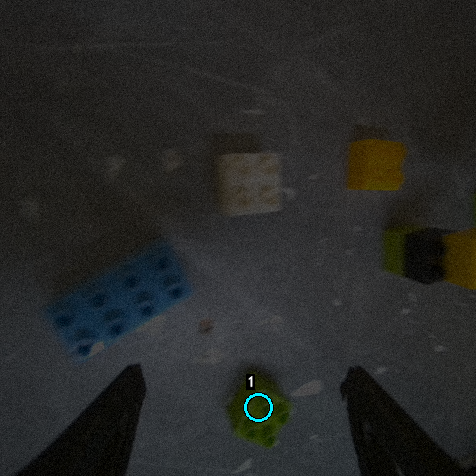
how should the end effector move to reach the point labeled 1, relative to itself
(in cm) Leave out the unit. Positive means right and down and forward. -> (1.3, 8.4, 4.3)
